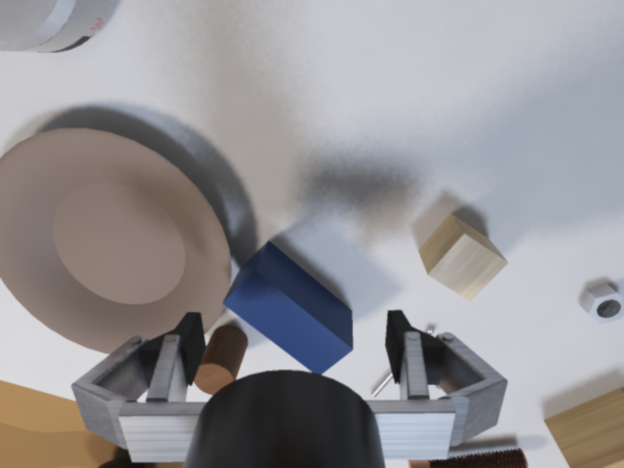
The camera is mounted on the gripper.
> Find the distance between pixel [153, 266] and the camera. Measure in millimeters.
247 mm.
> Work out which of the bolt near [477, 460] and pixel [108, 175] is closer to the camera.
Pixel [108, 175].
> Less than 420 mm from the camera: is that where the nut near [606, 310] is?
Yes.
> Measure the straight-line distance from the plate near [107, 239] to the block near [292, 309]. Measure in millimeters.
126 mm.
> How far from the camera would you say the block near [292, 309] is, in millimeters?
211 mm.
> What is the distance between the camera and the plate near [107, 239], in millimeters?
241 mm.
